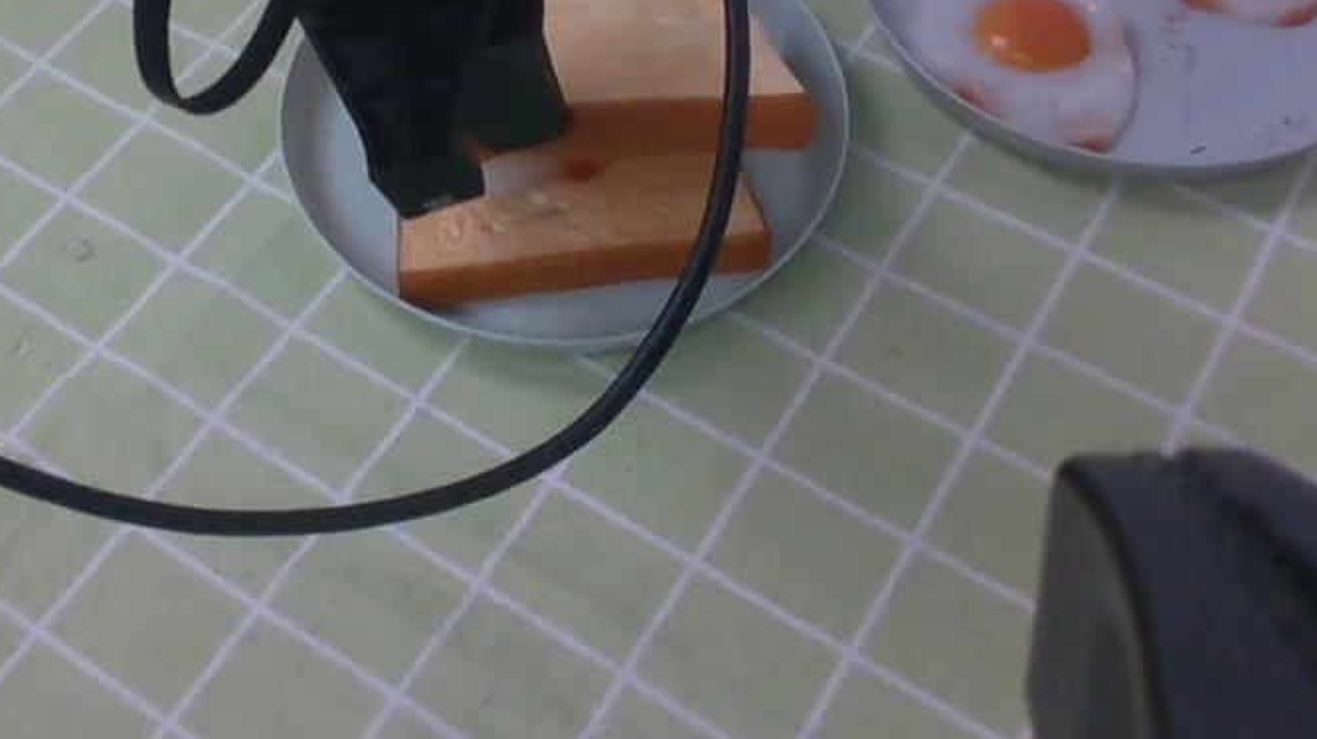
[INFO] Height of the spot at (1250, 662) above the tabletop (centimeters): 39.3
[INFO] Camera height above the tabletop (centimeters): 47.3
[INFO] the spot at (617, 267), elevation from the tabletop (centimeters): 1.6
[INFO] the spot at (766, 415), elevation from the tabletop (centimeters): 0.0
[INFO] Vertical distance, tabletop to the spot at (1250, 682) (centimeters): 39.3
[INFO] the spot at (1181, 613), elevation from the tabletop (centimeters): 39.0
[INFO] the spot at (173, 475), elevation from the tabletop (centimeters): 0.0
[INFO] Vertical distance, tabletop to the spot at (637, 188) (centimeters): 3.0
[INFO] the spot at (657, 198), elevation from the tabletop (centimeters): 3.0
